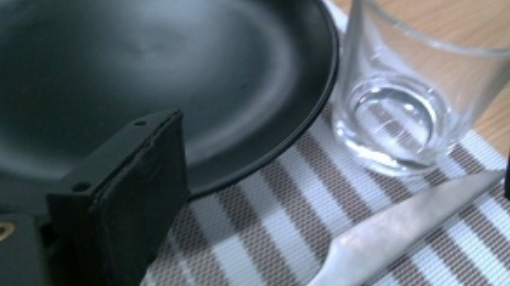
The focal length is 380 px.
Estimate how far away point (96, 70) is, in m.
0.199
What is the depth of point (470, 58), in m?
0.127
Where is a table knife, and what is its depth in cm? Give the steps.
Position in the image: (379, 238)
Edges: (370, 217), (398, 257)
Size in pixels = √((398 − 370)² + (257 − 217)²) = 49 px
Actual size ≈ 1.9 cm
Depth = focal length × actual size / size in pixels = 380 × 1.9 / 49 = 14.7 cm
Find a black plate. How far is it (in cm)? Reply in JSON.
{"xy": [119, 54], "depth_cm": 20.9}
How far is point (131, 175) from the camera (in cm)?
7.1
